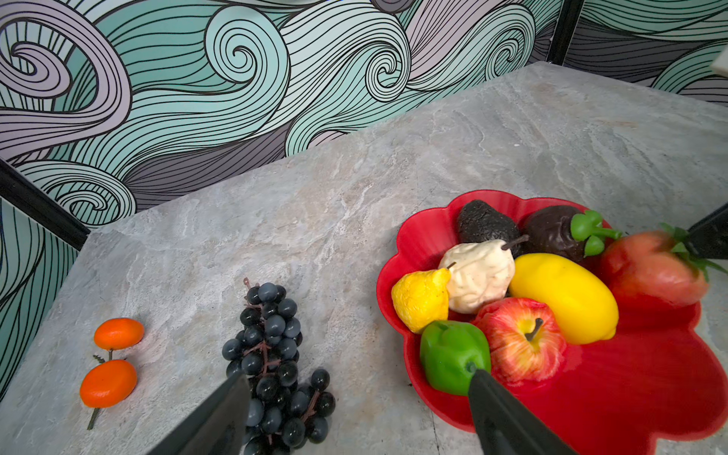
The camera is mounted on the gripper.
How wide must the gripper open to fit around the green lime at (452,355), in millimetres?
48
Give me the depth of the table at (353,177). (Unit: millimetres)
473
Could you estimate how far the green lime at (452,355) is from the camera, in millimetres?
175
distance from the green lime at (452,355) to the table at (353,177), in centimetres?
35.4
